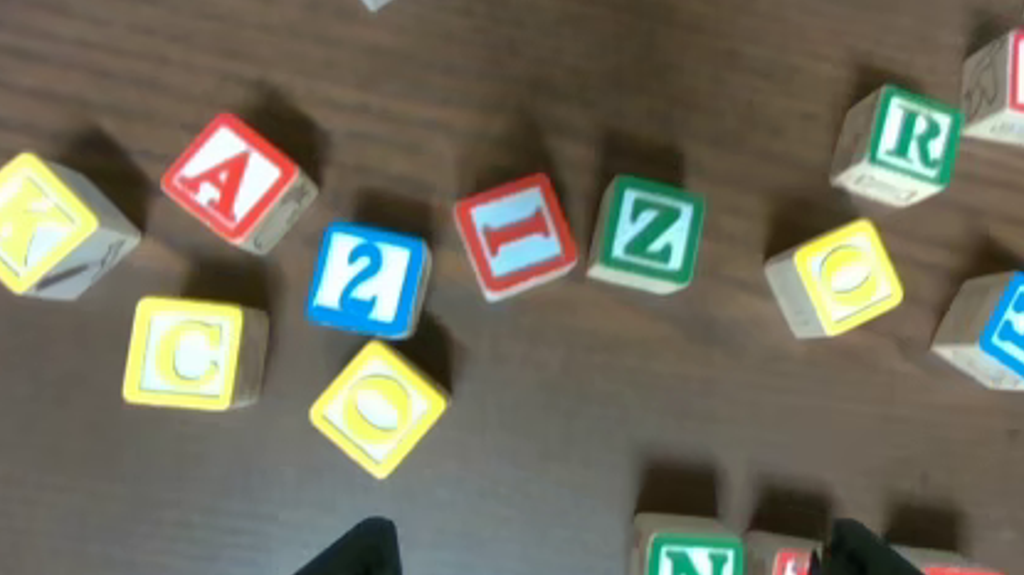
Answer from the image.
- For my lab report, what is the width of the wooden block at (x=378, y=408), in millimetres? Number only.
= 29
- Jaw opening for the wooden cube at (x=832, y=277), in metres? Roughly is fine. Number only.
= 0.04
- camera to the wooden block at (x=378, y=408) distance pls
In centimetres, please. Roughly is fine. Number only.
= 23
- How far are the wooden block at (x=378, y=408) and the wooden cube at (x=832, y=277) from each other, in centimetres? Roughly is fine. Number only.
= 15
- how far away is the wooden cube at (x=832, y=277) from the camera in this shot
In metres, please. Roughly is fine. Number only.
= 0.26
